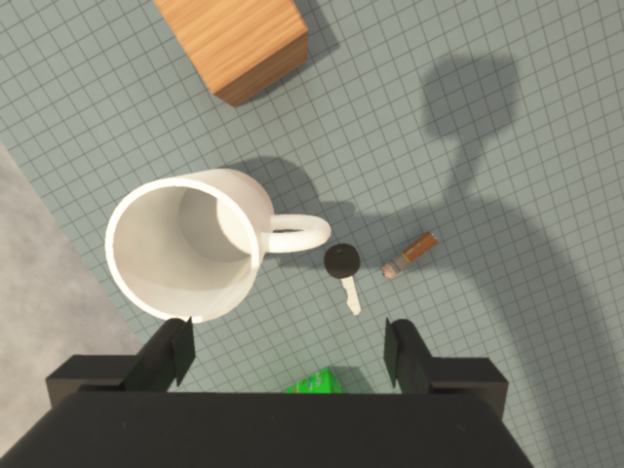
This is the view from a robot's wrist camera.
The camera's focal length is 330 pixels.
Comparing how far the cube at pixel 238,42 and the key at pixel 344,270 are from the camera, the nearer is the cube.
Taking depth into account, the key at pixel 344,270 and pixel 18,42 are 257 millimetres apart.
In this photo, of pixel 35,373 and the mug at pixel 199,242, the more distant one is pixel 35,373.
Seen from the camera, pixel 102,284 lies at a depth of 245 millimetres.
